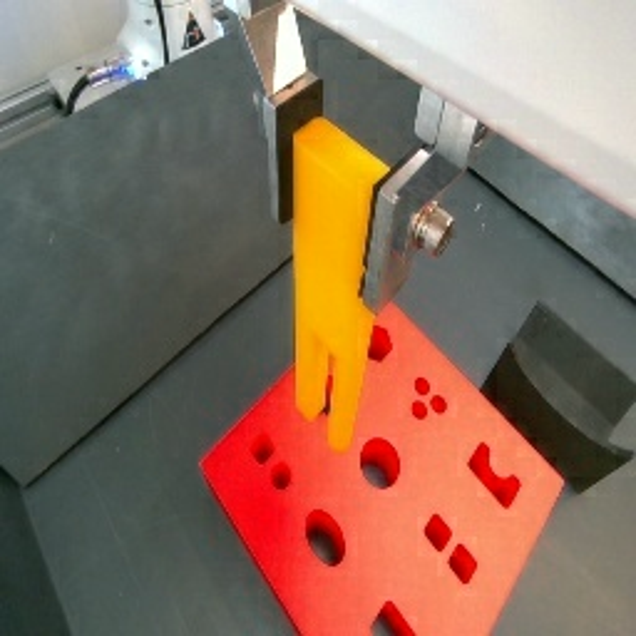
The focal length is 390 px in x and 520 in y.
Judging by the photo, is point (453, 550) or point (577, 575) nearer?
point (453, 550)

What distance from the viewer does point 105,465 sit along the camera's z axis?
0.39m

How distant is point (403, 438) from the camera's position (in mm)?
358

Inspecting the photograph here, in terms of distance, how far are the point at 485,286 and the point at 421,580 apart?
0.31 metres

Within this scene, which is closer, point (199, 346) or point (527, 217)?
point (199, 346)

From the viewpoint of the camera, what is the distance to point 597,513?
0.38 meters

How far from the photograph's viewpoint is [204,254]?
1.462 ft

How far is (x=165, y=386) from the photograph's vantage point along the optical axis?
429 millimetres

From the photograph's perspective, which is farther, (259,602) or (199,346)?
(199,346)

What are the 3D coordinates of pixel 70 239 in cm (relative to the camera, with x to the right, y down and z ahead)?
(-23.0, -5.8, 37.0)

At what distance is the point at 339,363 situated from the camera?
0.18 m

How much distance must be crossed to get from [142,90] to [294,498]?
333 millimetres

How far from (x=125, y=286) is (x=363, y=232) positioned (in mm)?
344

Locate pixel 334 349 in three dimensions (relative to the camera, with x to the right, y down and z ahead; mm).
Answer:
(11, 10, 179)

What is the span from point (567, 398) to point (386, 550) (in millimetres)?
268

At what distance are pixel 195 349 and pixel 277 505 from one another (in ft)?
0.61

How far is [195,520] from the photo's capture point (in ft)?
1.21

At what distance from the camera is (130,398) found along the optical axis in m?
0.42

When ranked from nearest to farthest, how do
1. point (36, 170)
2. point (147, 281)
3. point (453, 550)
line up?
point (453, 550), point (36, 170), point (147, 281)

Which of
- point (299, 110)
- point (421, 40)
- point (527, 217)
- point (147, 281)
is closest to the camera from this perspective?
point (421, 40)

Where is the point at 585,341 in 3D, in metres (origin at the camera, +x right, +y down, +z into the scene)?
(0.303, 0.017, 0.425)

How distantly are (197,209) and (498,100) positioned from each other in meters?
0.40

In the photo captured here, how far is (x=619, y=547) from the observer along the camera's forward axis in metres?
0.37
